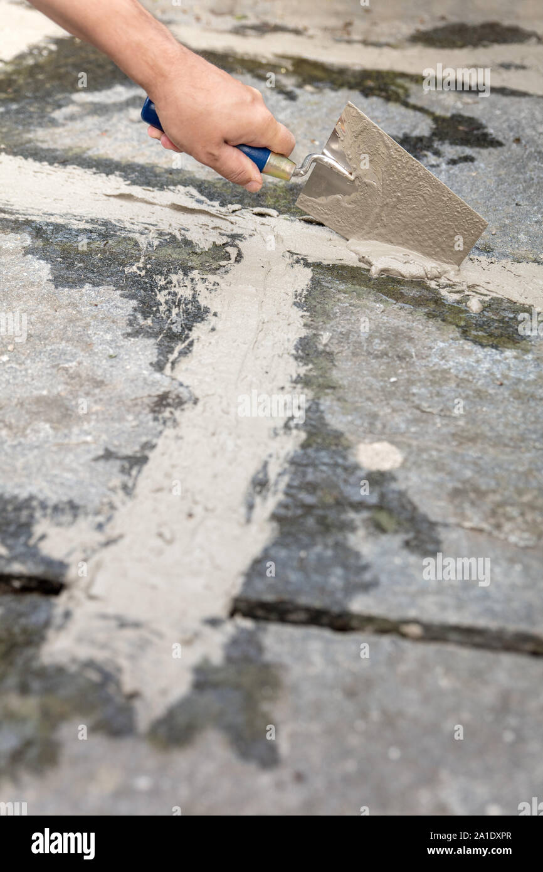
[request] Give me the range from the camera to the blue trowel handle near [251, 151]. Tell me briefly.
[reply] Somewhere near 62.6 centimetres.
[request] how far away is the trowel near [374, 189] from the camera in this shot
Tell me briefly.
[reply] About 66.7 centimetres.
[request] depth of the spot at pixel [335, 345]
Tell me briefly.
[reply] Maybe 60.9 centimetres.
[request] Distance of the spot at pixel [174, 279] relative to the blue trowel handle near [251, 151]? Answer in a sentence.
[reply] It's about 10.4 centimetres.
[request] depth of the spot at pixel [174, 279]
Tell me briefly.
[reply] Around 65.3 centimetres.
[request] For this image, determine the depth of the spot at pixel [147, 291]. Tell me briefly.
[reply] About 64.0 centimetres.
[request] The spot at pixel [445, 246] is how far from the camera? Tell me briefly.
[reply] About 66.9 centimetres.
